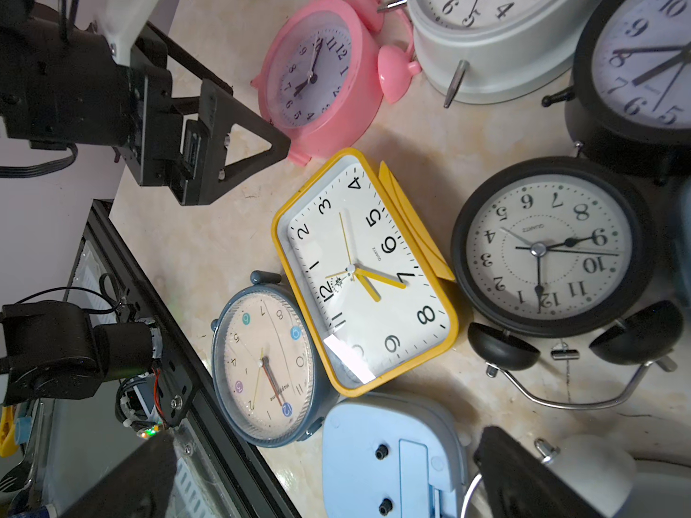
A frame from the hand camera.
If you widened the canvas to add room next to the white round clock located at column 493, row 47 on the side away from the yellow rectangular clock located at column 368, row 272, which edge would you extend, left or right?
Answer:
right
If the white round clock located at column 493, row 47 and the pink twin-bell alarm clock located at column 327, row 75 traded places, would the pink twin-bell alarm clock located at column 327, row 75 then be on the left or right of the white round clock located at column 493, row 47 in the photo?
Answer:
right
If fog creeps into the image from the top edge, which of the white round clock located at column 493, row 47 or the yellow rectangular clock located at column 368, row 272 is swallowed first?
Answer:
the white round clock
Which of the pink twin-bell alarm clock located at column 327, row 75 or the yellow rectangular clock located at column 368, row 272 sits with a smaller gap to the image's upper border?
Answer:
the pink twin-bell alarm clock
Rebuilding this photo as paper cutout layers, should the white round clock located at column 493, row 47 be placed behind the pink twin-bell alarm clock located at column 327, row 75?
Answer:
no
